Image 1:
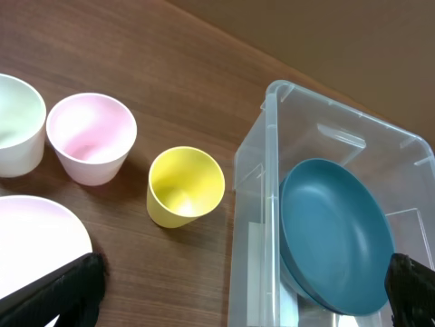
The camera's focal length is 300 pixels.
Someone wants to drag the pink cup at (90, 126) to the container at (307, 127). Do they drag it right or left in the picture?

Right.

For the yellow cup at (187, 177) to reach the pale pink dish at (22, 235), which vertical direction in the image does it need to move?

Down.

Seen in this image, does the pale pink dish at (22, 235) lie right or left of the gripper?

Left.

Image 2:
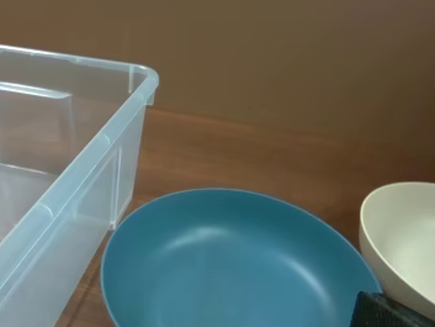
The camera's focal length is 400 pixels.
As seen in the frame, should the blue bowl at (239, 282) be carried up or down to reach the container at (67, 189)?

Up.

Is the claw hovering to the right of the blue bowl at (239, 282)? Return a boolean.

False

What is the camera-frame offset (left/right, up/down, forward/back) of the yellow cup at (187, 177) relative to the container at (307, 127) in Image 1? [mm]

152 millimetres to the left, then 65 millimetres down, then 47 millimetres back.

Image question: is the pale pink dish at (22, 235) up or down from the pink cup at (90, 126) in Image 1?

Down.

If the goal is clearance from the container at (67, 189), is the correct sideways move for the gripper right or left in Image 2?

Right.

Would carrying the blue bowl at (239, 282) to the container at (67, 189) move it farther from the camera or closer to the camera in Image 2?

Closer.

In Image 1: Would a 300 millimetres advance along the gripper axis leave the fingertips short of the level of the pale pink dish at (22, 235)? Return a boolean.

False

